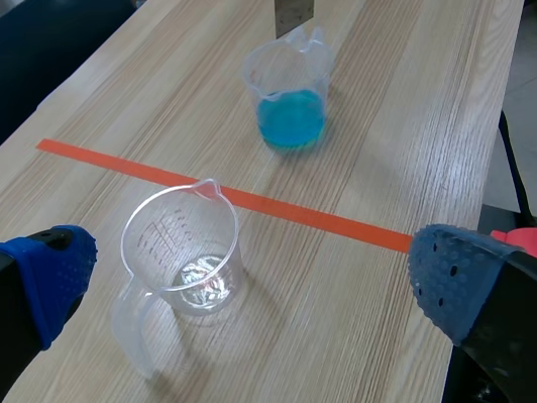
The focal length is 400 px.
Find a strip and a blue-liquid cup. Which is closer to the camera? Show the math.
Strip: pixel (376, 235), depth: about 36.3 cm
Blue-liquid cup: pixel (286, 72), depth: about 45.8 cm
Compare the depths: 36.3 < 45.8
Answer: strip
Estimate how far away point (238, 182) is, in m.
0.437
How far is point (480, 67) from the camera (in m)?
0.461
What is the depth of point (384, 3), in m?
0.575
